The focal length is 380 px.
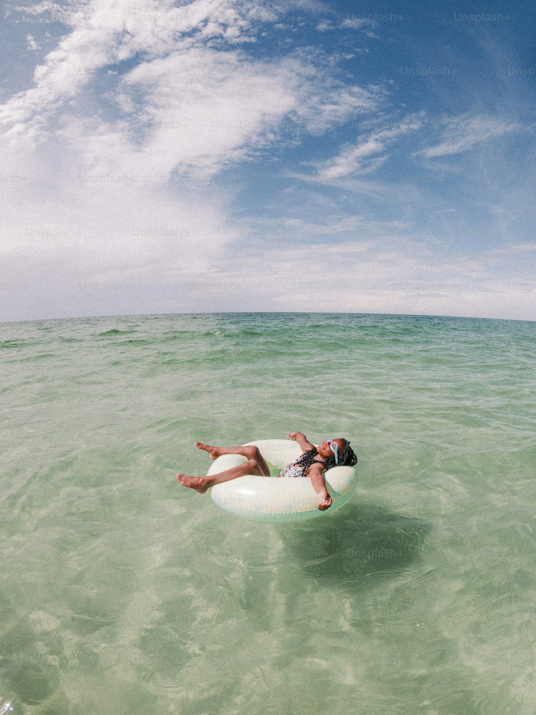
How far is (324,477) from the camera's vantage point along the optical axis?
427cm

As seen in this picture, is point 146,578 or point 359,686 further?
point 146,578

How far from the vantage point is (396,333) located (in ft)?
93.6

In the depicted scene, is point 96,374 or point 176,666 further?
point 96,374

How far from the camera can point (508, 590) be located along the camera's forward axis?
12.1 feet

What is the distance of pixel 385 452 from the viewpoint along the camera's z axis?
656 centimetres

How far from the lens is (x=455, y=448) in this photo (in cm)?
663

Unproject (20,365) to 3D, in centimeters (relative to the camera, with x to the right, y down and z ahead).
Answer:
(-969, 31, 1495)

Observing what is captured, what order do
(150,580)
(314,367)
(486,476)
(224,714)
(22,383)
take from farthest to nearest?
(314,367) > (22,383) > (486,476) > (150,580) > (224,714)

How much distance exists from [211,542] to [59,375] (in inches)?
403

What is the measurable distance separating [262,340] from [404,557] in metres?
17.9

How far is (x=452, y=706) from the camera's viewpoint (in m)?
2.78

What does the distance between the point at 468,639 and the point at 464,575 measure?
0.74 metres

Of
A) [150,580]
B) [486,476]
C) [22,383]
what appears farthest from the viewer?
[22,383]

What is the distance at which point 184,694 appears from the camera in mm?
2863

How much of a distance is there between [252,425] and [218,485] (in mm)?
3586

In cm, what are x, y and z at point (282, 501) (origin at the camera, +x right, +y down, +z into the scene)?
(15, 147, 391)

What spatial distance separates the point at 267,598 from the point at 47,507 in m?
3.25

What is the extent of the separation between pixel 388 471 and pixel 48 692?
475 centimetres

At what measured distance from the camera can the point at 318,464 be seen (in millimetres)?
4441

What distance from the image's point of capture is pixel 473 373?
12.9 metres

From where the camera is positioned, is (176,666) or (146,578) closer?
(176,666)

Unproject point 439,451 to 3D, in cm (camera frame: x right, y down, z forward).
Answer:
(294, 160, 653)
